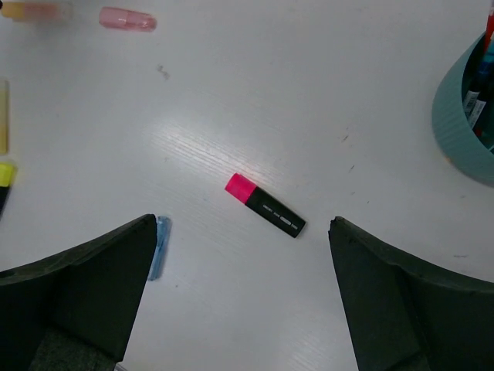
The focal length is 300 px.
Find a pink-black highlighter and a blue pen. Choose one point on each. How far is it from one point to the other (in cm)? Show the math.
Pink-black highlighter: at (256, 199), depth ≈ 36.2 cm
Blue pen: at (471, 94), depth ≈ 26.4 cm
Gap in the image plane ≈ 21.2 cm
Depth gap = 36.2 - 26.4 = 9.8 cm
Distance = √(gap in the image plane² + depth gap²) = √(21.2² + 9.8²) = 23.4 cm
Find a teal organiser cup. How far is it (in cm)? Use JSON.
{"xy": [465, 151], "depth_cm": 27.2}
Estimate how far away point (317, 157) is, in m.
0.36
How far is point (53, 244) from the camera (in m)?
0.44
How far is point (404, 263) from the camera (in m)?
0.09
